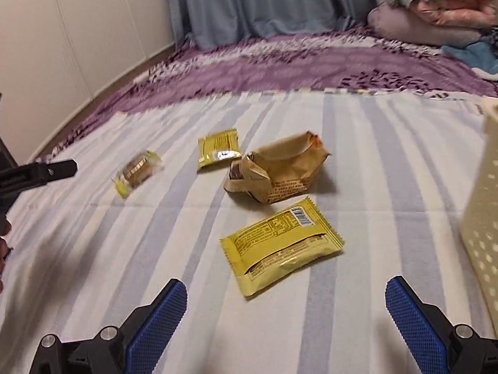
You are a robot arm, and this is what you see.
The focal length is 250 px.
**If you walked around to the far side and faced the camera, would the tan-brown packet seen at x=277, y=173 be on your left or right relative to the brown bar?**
Left

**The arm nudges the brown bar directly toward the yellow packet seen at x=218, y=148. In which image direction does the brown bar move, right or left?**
Right

